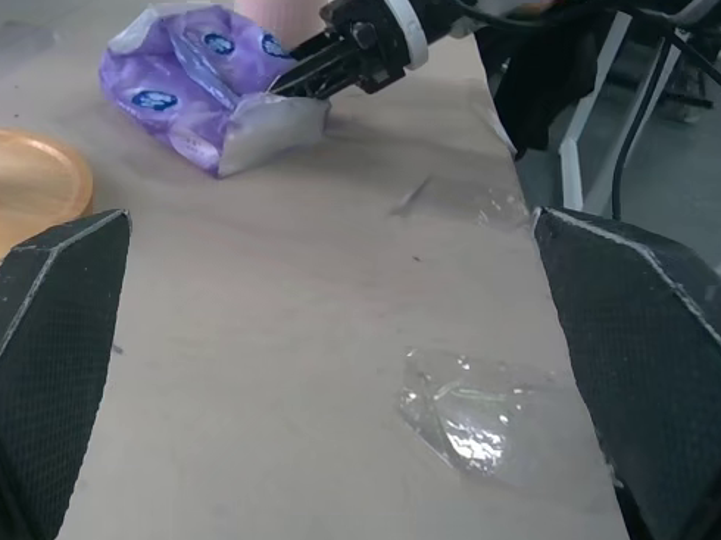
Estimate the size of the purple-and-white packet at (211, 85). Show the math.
Physical size: about 12.0 cm
Opposite edges: (135, 21), (288, 149)
Size in the image = sqrt((288 - 135)^2 + (149 - 21)^2) = 199 px
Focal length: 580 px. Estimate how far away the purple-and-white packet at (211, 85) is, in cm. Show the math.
Distance = focal length * physical size / size in the image = 580 * 12.0 / 199 = 35.0 cm
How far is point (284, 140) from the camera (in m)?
0.34
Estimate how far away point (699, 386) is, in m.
0.06
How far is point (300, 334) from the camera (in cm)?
22.9
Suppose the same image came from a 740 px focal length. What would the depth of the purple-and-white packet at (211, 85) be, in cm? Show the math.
Distance = focal length * physical size / size in the image = 740 * 12.0 / 199 = 44.6 cm
